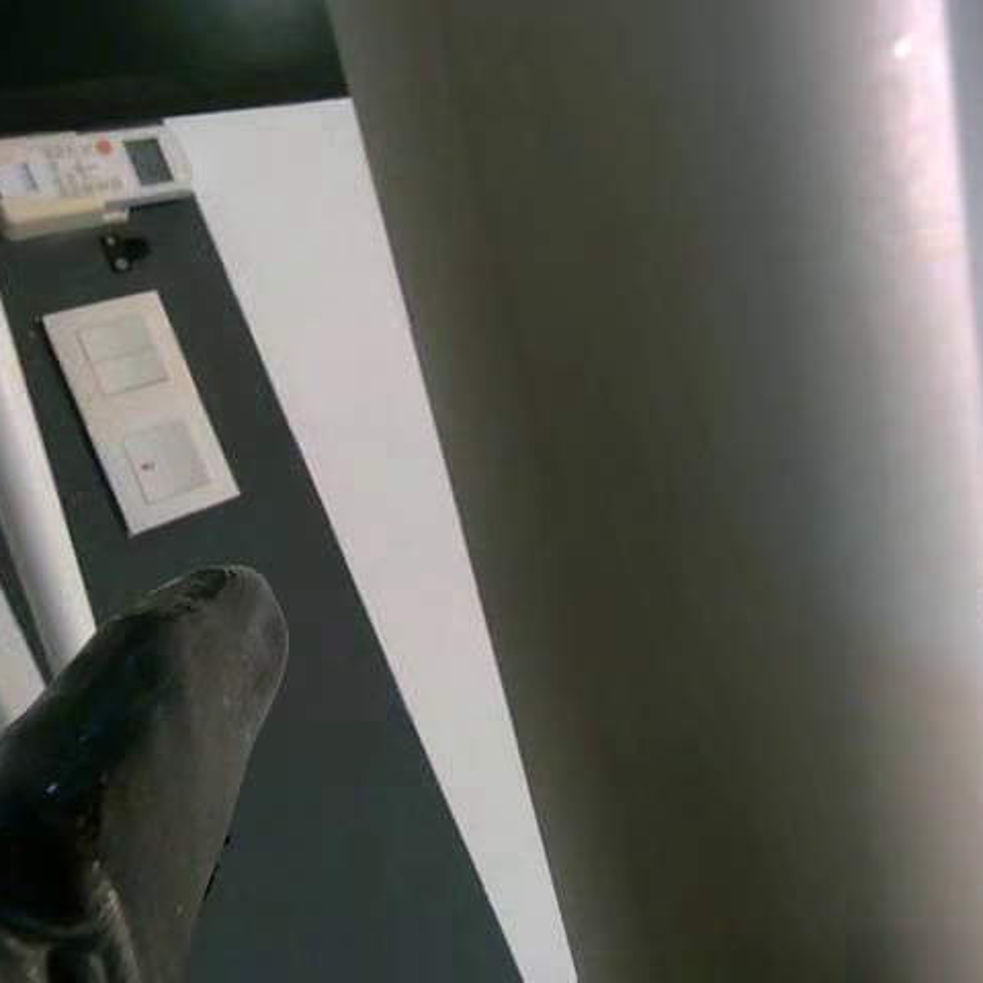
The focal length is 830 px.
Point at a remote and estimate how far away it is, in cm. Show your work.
Pixel: (74, 173)
Endpoints: (81, 134), (93, 226)
Size in the image = √((93 - 81)² + (226 - 134)²) = 93 px
Physical size ≈ 6.5 cm
Depth = focal length · physical size / size in the image = 830 · 6.5 / 93 = 58.0 cm
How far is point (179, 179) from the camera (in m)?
0.599
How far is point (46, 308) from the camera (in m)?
0.537
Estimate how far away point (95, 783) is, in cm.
6.1
